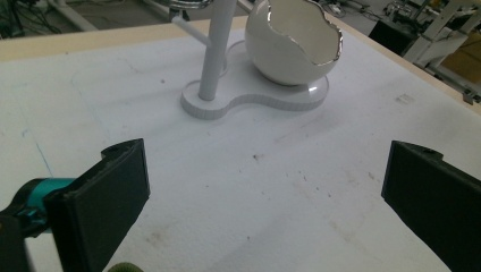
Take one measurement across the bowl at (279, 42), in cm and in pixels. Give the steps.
Actual size: about 13.7 cm
Edge pixels: (245, 42), (342, 42)
Size in the image = 342 - 245 = 97 px
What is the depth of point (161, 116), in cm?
27.7
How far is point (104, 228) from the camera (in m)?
0.063
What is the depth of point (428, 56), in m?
2.009
